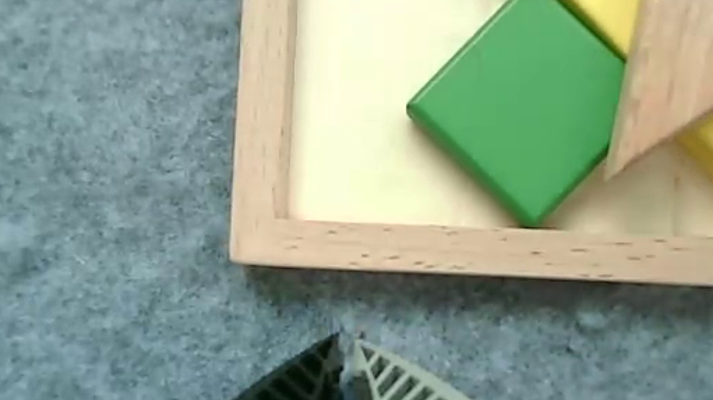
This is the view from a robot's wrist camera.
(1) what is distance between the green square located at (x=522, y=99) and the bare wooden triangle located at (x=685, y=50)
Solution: 2.8 cm
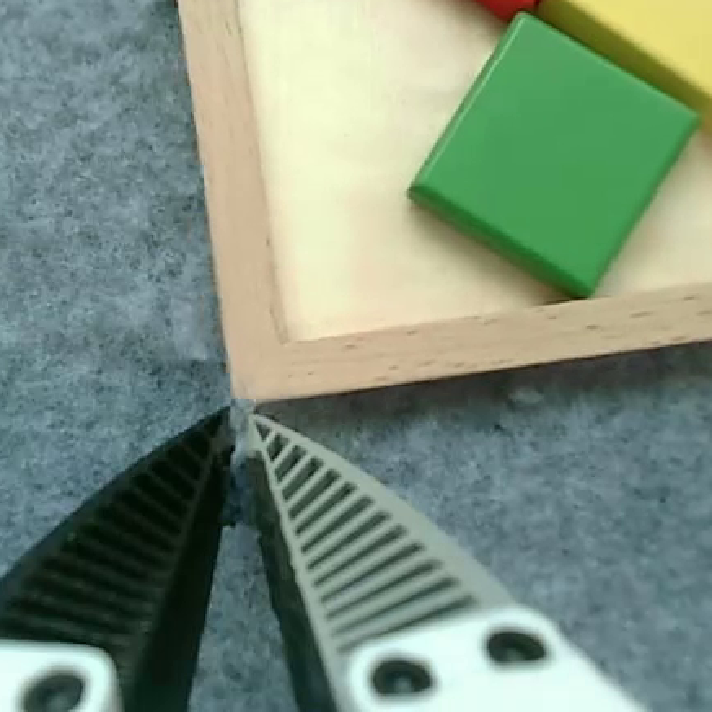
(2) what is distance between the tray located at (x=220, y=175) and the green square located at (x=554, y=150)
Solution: 5.6 cm
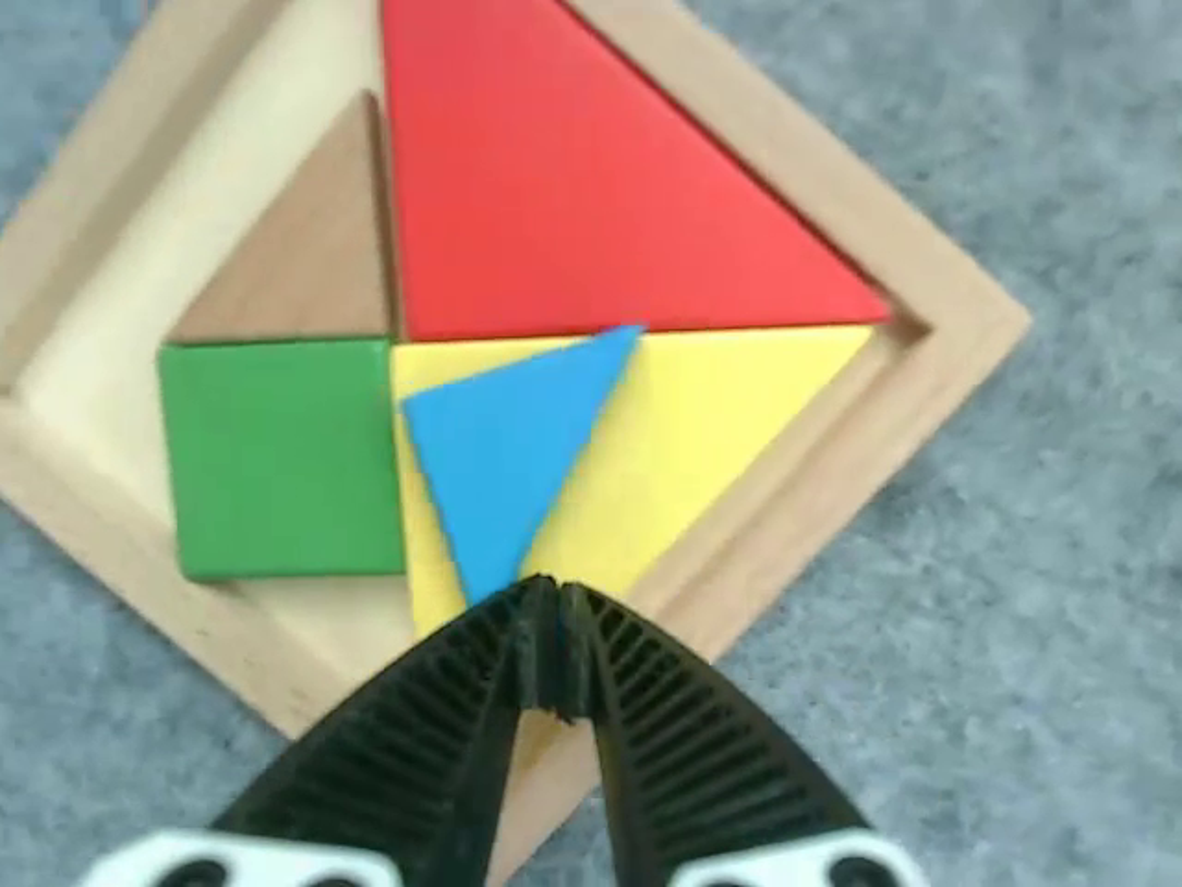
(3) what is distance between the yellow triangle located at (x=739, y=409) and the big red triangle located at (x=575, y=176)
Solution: 3.9 cm
